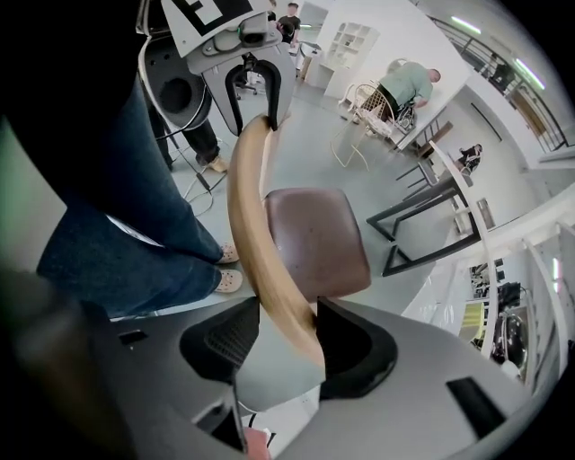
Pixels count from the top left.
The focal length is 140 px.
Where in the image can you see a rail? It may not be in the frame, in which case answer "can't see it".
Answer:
(256, 224)
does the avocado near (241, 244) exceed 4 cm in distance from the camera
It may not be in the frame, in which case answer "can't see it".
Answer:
can't see it
